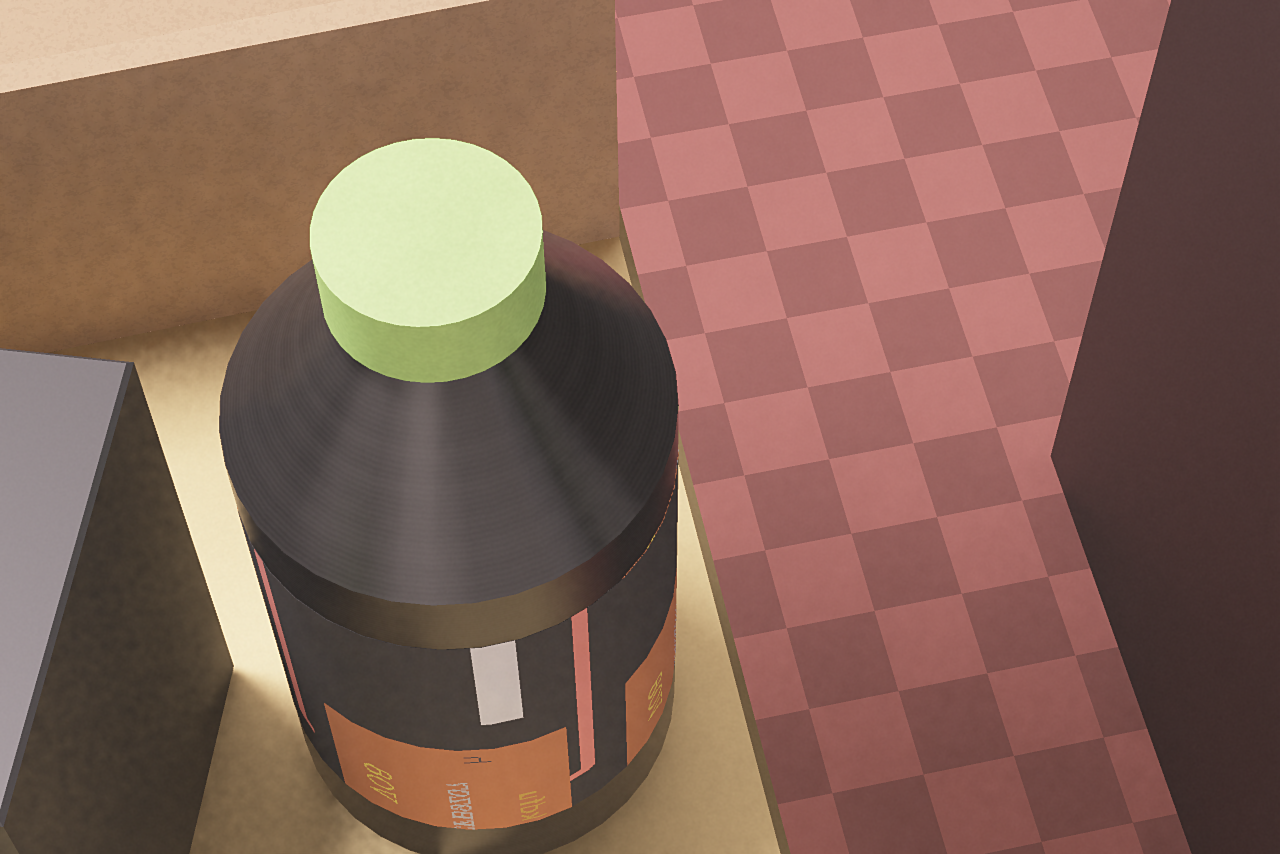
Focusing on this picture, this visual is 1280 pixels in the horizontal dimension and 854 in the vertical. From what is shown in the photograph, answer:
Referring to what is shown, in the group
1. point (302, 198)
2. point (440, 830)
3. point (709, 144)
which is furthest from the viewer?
point (709, 144)

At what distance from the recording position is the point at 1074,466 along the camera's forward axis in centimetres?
144.7

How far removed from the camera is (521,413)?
0.329 m

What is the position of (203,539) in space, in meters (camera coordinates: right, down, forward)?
(-0.079, 0.020, 0.449)

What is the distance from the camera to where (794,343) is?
1.539 metres

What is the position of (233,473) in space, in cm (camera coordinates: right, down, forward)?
(-5.7, 0.7, 34.6)

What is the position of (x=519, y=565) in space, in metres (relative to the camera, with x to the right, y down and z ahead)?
(-0.016, 0.019, 0.335)

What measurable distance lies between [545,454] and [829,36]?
4.499 ft

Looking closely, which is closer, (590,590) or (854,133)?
(590,590)

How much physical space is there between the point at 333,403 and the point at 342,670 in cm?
5.1

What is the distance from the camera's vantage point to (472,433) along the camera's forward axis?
32.7cm

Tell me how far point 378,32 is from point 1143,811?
104.8 cm

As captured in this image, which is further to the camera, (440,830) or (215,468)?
(215,468)

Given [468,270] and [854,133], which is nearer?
[468,270]

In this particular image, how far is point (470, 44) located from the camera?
426mm

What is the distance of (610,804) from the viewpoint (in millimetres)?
416

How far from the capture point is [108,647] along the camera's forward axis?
0.354 metres

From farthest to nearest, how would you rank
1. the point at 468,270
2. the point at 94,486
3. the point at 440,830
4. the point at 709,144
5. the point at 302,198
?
the point at 709,144
the point at 302,198
the point at 440,830
the point at 94,486
the point at 468,270

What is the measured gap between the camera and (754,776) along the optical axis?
0.424m

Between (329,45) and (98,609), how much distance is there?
0.384 feet

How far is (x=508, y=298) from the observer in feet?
1.026

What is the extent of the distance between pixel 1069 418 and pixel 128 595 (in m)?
1.127
